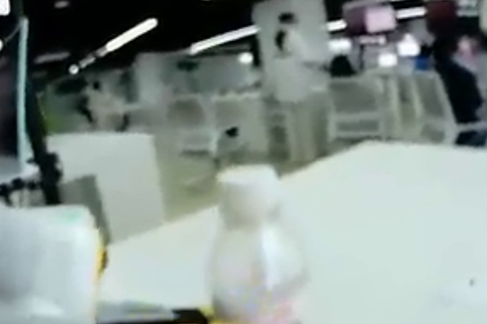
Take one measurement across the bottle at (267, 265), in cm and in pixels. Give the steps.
Actual size ≈ 5.3 cm
Edge pixels: (207, 265), (306, 265)
Size in the image = 306 − 207 = 99 px
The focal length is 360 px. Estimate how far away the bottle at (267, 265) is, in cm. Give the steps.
Distance = focal length × actual size / size in the image = 360 × 5.3 / 99 = 19.3 cm
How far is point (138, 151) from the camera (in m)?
2.02
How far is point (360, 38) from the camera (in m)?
3.12
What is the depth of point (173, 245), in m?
0.54
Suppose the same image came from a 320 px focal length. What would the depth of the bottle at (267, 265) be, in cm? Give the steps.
Distance = focal length × actual size / size in the image = 320 × 5.3 / 99 = 17.1 cm
